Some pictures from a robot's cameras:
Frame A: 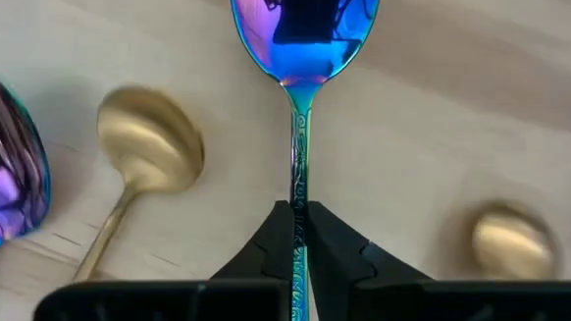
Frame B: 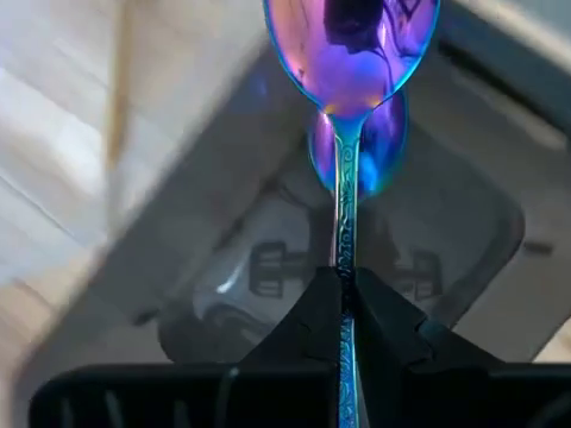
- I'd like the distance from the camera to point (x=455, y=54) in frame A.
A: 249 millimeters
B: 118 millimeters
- B
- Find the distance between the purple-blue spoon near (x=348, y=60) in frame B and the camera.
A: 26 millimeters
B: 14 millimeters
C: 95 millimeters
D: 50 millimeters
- C
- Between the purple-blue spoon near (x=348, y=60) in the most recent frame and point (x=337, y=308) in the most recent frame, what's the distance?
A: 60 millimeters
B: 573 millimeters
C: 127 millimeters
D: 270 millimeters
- A
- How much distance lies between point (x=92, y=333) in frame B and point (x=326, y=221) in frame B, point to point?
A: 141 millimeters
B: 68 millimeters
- A
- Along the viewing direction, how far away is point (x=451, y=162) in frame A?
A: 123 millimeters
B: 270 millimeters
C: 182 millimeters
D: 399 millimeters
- A
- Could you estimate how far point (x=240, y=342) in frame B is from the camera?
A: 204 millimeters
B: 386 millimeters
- A
